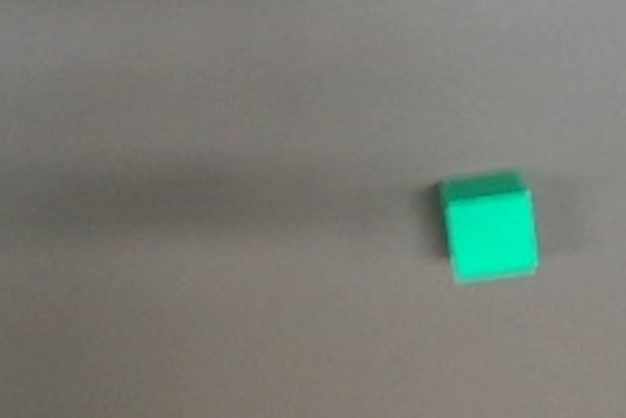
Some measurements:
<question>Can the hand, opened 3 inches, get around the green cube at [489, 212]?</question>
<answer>yes</answer>
